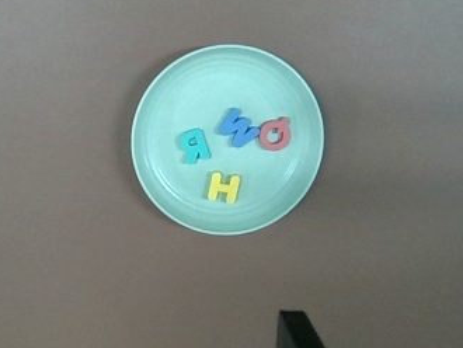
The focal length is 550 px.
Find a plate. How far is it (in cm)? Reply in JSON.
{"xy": [227, 118], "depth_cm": 57.6}
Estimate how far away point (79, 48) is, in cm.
57.3
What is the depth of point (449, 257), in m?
0.61
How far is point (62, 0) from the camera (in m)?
0.56
